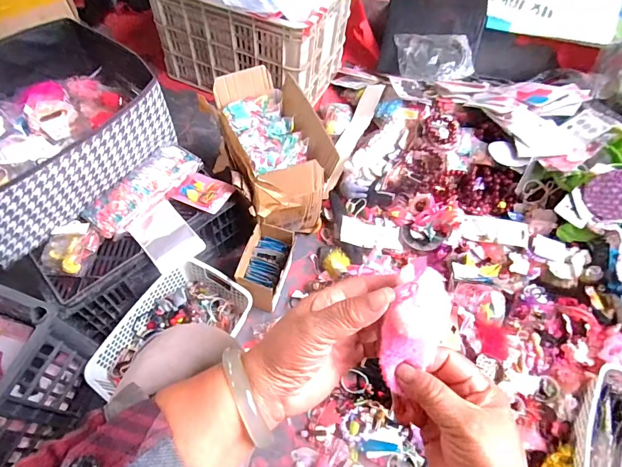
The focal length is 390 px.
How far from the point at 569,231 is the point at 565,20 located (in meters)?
0.718

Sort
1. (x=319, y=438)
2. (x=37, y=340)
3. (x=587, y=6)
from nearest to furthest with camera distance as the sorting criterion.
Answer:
(x=37, y=340) < (x=319, y=438) < (x=587, y=6)

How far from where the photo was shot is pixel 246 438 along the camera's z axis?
0.894 ft

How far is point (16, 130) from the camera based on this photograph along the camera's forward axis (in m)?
0.661

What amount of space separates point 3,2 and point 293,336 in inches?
52.04

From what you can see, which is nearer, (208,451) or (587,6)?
(208,451)

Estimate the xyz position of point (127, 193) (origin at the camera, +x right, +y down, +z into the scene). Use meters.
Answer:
(-0.346, -0.076, 0.697)

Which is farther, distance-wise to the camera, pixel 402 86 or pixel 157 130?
pixel 402 86

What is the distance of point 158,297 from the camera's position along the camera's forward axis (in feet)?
2.567

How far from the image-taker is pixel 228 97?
0.880 m

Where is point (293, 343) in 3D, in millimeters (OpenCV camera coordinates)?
(-13, 75, 262)

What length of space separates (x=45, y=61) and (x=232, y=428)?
2.845 feet

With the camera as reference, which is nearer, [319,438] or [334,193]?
[319,438]

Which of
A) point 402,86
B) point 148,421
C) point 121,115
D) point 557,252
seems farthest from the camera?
point 402,86

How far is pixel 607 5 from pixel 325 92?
35.49 inches

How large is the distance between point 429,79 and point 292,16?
45.9 centimetres

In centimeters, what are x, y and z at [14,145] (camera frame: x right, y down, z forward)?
(-50.4, -15.0, 61.4)

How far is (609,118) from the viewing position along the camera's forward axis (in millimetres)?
960

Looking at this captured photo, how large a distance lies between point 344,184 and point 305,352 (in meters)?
0.740

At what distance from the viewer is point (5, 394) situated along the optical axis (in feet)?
1.612

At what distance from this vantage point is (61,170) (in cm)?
59.2

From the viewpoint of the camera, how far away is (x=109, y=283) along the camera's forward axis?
0.672 meters

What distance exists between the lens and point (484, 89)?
1.108 meters
